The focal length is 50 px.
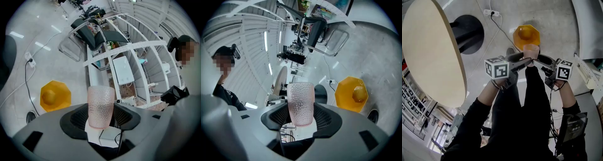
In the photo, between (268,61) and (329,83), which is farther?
(268,61)

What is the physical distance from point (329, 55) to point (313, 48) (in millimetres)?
302

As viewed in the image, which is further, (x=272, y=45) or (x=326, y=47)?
(x=272, y=45)

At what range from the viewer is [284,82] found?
87.8cm

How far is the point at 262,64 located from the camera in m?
2.879

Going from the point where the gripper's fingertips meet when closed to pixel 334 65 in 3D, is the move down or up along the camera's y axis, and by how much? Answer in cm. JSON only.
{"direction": "up", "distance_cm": 28.5}

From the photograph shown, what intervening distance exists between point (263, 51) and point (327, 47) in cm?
392.6

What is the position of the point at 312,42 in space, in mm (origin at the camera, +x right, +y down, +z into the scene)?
(164, -501, 529)

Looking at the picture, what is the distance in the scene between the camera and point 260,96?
3022 millimetres

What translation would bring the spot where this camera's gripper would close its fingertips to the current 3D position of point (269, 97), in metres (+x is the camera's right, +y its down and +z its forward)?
(-0.126, 0.027, 0.072)

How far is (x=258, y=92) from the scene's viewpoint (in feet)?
9.222

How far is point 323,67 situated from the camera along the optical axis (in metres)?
0.952

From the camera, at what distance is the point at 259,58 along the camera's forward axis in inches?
94.26

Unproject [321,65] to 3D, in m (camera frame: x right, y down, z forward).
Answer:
(0.499, -0.322, 1.033)

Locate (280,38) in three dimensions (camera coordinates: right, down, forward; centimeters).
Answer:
(-204.7, -417.1, 369.0)

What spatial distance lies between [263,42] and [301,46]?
294.2 centimetres

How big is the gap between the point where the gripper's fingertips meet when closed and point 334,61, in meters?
0.865

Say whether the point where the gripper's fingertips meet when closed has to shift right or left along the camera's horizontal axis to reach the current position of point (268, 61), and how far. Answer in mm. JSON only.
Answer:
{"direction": "left", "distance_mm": 2902}

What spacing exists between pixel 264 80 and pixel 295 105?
187.50 inches

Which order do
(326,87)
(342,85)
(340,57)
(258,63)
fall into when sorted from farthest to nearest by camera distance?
(258,63) → (326,87) → (340,57) → (342,85)

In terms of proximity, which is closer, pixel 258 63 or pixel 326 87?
pixel 326 87

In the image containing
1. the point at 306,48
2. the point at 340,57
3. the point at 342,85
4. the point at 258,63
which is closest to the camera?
the point at 342,85

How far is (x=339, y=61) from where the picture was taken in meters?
0.549

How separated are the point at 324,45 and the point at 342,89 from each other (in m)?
1.156

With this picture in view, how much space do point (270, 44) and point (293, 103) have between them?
5067 mm

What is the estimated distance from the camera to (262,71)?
10.284ft

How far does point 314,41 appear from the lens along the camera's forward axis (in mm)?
513
